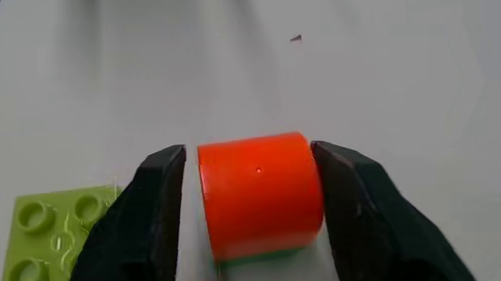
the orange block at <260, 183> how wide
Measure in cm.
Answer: 3.1 centimetres
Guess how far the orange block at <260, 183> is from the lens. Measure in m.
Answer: 0.093 metres
